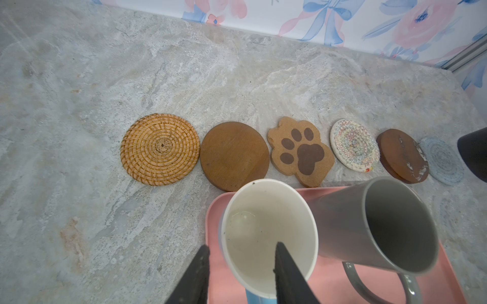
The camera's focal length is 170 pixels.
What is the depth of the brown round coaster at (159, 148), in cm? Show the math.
Real size ~ 10.5 cm
Edges: (160, 114), (160, 185)
Size in pixels = 185 - 114 = 71 px
Depth = focal length * real size / size in pixels = 170 * 10.5 / 71 = 25.1 cm
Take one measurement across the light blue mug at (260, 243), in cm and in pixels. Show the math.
Real size ~ 8.2 cm
Edges: (226, 262), (312, 216)
Size in pixels = sqrt((312 - 226)**2 + (262 - 216)**2) = 98 px
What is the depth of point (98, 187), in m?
0.219
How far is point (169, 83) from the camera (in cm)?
29.8
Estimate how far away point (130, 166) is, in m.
0.231
